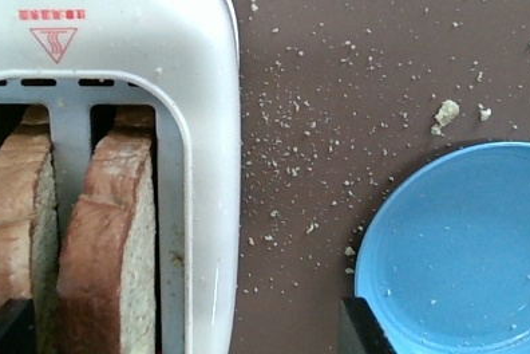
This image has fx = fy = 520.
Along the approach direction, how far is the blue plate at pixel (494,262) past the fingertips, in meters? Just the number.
0.216
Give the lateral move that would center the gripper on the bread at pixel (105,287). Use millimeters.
left: 21
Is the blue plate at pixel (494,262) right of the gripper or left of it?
right
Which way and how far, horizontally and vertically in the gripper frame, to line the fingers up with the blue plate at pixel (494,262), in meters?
right: 0.214; down: 0.068
